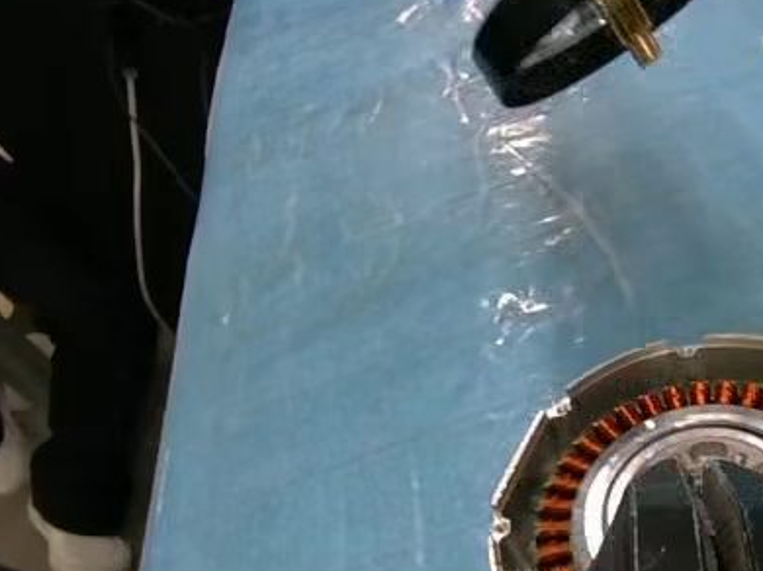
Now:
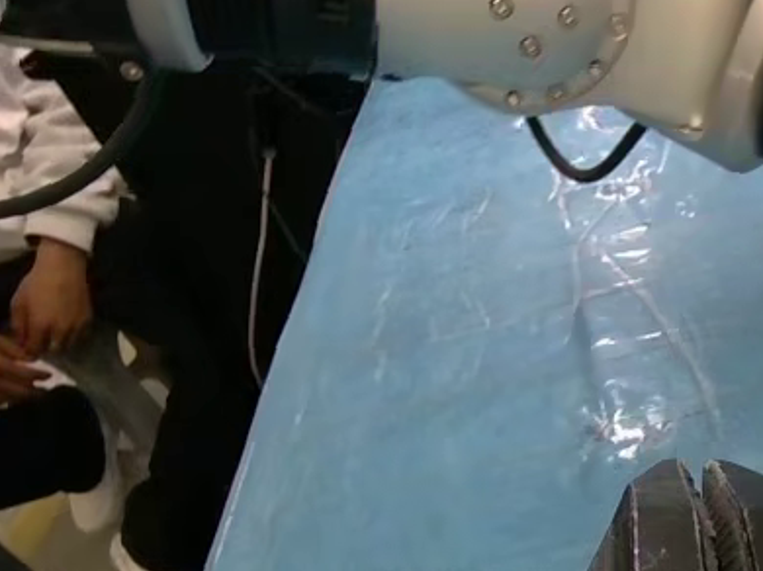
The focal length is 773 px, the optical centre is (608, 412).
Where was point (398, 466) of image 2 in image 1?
[331, 358]
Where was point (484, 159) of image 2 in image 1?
[372, 60]
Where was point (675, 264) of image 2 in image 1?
[573, 149]
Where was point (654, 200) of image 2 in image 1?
hidden
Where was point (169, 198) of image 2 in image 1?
[23, 130]
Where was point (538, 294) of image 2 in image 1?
[445, 188]
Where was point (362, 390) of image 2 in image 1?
[284, 293]
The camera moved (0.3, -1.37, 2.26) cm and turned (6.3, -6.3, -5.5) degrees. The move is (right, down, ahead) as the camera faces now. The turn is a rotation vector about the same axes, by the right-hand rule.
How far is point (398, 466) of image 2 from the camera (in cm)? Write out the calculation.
In image 1: (331, 358)
Lens distortion: small
Corrected for the turn = (331, 358) rotated by (-6.3, 6.3, 5.5) degrees = (426, 422)
Disparity in y = 422 - 466 = -44 px
Pixels from centre = 422 - 412 = 10 px
Depth = (focal length · move down - pixels from centre · move ahead) / disparity = (773 · (-1.37) - 10 · 2.26) / (-44) = (-1059.01 - 22.6) / (-44) = -1081.61 / (-44) = 24.6 cm
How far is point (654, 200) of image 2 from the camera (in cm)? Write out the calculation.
In image 1: hidden, so can't triangulate
Depth ≈ 32.5 cm
